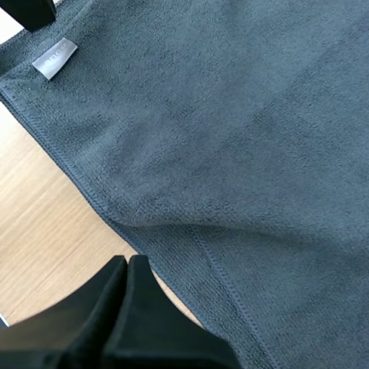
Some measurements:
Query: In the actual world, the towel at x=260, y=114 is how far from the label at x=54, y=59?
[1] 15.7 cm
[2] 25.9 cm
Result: 1
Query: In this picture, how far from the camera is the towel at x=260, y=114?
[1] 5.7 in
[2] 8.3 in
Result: 2
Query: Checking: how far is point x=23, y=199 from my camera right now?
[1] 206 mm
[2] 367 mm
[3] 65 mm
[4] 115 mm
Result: 1
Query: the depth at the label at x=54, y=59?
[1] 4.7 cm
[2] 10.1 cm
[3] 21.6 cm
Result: 3
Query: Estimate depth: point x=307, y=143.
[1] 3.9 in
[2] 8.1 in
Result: 2
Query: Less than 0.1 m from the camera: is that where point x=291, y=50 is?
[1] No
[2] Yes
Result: 1
